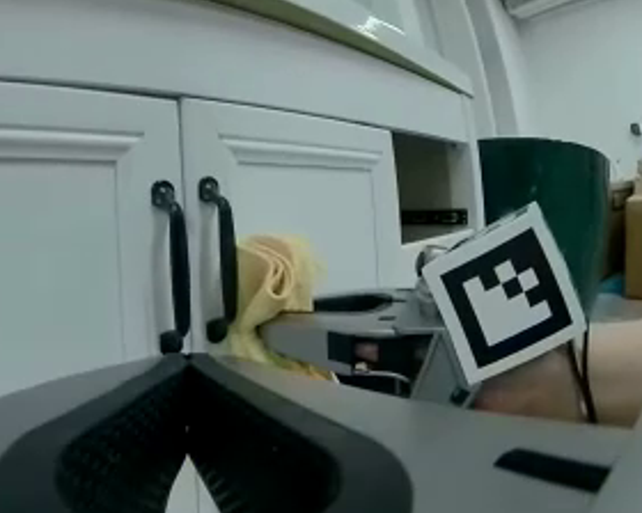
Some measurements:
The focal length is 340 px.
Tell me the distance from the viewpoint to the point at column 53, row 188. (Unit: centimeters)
The distance from the camera to the point at column 53, row 188 is 16.2 cm.
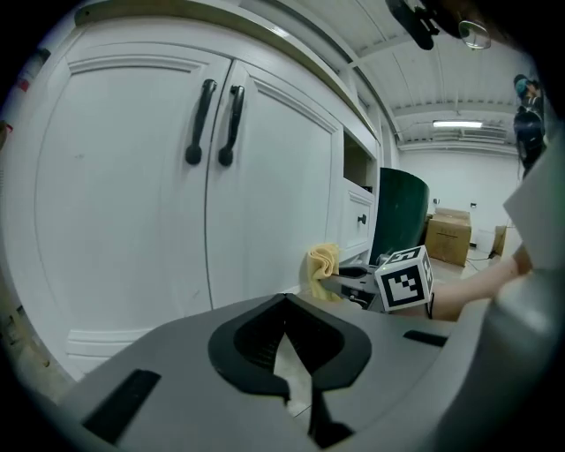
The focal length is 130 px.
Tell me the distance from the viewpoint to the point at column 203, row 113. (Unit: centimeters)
The distance from the camera to the point at column 203, row 113 is 10.4 cm.
